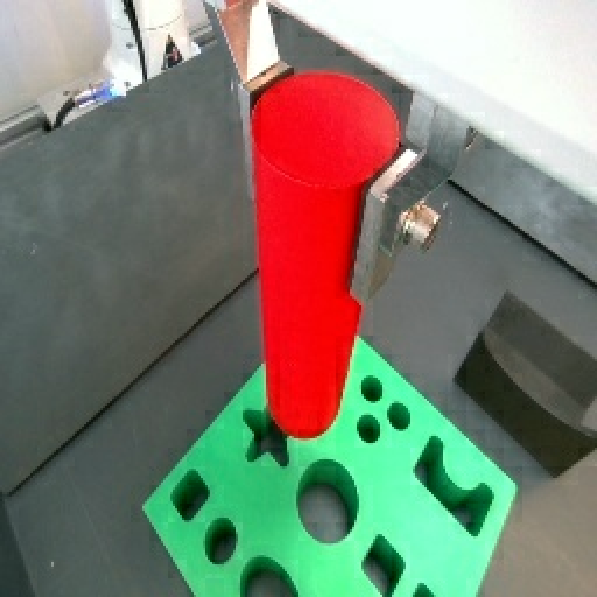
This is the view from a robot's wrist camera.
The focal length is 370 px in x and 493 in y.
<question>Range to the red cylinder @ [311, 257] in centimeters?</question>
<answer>Roughly 12.9 centimetres from the viewpoint.</answer>
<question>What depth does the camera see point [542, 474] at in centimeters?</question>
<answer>It's 37.1 centimetres away.</answer>
